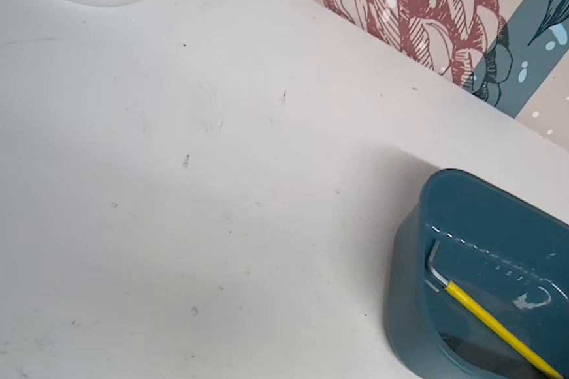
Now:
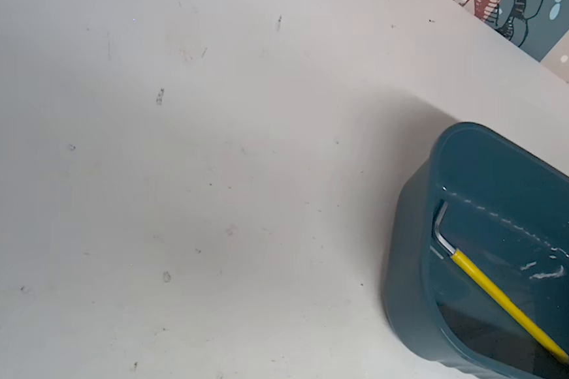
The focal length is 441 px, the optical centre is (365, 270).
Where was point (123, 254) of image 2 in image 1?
[157, 292]
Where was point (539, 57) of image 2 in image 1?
[513, 114]
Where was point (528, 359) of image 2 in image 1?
[524, 377]
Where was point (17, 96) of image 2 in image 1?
[70, 165]
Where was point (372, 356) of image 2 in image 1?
out of view
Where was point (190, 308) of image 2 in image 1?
[215, 338]
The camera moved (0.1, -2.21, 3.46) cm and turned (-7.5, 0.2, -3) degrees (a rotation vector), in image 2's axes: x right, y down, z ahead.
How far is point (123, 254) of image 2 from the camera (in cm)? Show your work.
Match in image 1: (157, 292)
Lens distortion: small
Without the rotation = (157, 292) rotated by (7.5, -0.2, 3) degrees = (155, 223)
Disparity in x = 155 − 123 = 32 px
Pixels from centre = 155 − 365 = -210 px
Depth = (focal length × move right − pixels from centre × move ahead) ÷ disparity = (441 × 0.1 − (-210) × 3.46) ÷ 32 = (44.1 − (-726.6)) ÷ 32 = 770.7 ÷ 32 = 24.1 cm
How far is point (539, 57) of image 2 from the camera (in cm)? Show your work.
Match in image 1: (513, 114)
Lens distortion: small, but non-square pixels can throw off triangulation
Depth by eye ≈ 51.0 cm
